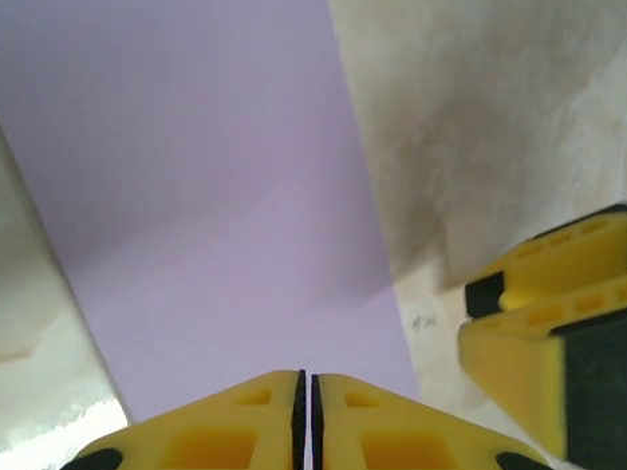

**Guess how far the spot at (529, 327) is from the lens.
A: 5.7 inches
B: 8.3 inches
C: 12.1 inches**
A

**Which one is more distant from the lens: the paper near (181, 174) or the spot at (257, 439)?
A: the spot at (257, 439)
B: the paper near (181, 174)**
B

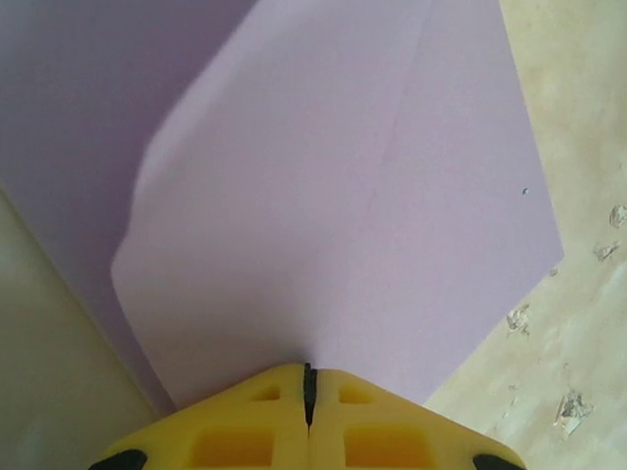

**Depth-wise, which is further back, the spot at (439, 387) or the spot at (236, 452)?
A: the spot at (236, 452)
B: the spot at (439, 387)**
B

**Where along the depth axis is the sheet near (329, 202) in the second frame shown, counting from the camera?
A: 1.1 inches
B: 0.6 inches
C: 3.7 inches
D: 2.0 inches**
C

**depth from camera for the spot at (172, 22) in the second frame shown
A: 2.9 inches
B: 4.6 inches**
A

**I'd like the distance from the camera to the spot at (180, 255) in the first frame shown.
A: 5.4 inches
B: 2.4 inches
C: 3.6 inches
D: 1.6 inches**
A

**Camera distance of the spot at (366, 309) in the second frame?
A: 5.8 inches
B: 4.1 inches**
B

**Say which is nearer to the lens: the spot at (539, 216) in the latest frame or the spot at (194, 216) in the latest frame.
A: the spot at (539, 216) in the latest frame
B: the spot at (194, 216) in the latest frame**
B

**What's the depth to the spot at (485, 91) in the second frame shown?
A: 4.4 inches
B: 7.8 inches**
A

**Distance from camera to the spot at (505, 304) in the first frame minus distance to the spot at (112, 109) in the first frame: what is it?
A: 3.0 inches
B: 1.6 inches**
A

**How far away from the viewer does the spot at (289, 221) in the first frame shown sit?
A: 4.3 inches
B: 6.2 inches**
B

